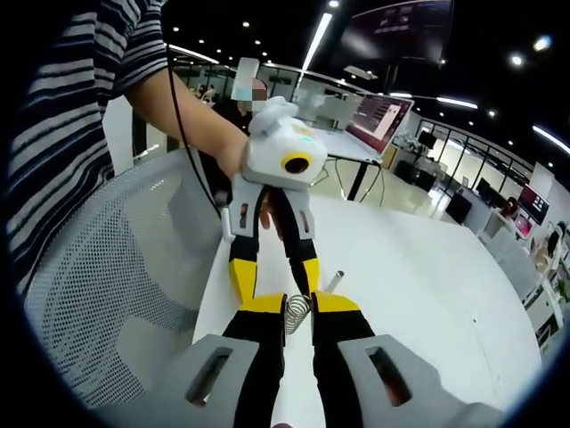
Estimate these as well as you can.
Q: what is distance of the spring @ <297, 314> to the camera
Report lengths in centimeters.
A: 11.6 centimeters
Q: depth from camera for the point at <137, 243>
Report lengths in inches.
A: 6.5 inches
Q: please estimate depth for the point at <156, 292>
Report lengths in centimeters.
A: 17.7 centimeters
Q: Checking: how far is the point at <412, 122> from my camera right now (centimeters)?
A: 458.3 centimeters
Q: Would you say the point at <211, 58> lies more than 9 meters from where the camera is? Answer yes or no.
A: No
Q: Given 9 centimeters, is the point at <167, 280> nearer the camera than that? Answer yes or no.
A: No
